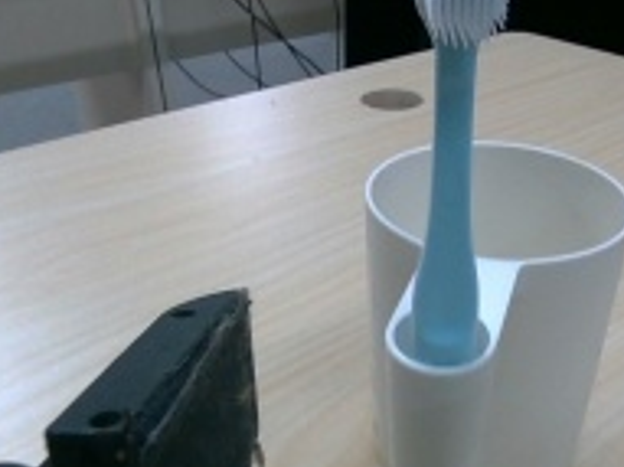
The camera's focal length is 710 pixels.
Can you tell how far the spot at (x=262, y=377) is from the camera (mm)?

~279 mm

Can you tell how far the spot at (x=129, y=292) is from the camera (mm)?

~335 mm

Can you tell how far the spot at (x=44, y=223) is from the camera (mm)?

~393 mm

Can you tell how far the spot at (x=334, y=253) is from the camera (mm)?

~355 mm

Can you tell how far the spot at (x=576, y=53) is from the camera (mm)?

~631 mm

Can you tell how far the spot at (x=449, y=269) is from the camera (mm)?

~122 mm

